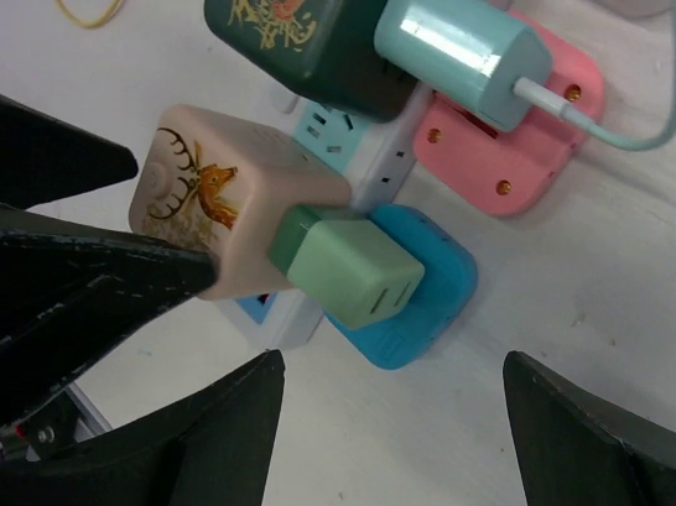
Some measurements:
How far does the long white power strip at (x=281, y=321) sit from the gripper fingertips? 10.7 centimetres
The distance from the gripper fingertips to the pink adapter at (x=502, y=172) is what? 8.6 centimetres
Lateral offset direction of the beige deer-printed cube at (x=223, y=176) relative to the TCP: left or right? left
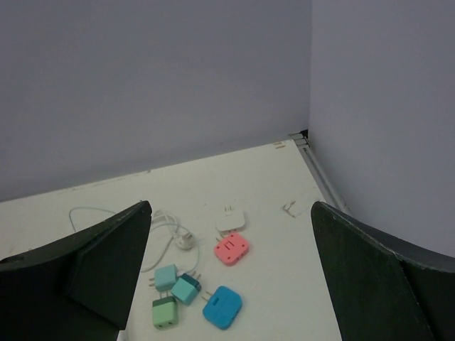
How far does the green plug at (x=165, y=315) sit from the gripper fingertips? 43.4 centimetres
